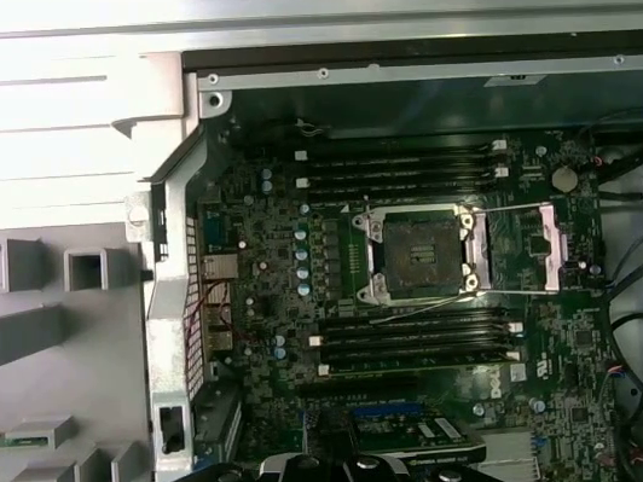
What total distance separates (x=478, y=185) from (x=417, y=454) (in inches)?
7.81

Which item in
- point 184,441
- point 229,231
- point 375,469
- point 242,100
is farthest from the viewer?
point 229,231

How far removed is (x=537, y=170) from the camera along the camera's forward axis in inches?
14.84

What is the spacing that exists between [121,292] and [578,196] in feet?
1.194

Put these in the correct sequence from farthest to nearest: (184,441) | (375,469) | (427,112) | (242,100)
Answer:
(427,112) > (242,100) > (184,441) > (375,469)

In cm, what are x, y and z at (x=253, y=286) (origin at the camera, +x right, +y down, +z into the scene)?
(-5.1, 3.4, 35.9)

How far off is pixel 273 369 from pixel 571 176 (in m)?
0.269

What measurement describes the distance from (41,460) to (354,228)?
300 millimetres

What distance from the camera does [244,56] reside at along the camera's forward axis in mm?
212

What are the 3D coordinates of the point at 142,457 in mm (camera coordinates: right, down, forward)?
(-140, 169, 366)

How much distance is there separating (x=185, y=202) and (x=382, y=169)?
183 millimetres

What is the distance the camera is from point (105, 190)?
374 millimetres

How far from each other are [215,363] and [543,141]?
0.298m

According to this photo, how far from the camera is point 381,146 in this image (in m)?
0.368

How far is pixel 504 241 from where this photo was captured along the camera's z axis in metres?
0.374

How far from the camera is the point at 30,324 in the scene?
323mm

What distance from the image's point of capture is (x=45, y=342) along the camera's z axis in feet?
1.119

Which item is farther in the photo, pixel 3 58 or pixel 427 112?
pixel 3 58

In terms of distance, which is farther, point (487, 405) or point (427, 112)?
point (487, 405)

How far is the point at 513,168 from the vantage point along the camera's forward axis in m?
0.376

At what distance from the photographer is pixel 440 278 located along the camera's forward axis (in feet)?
1.203

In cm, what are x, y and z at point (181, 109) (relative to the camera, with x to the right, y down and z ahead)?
(-6.2, -5.9, 21.0)
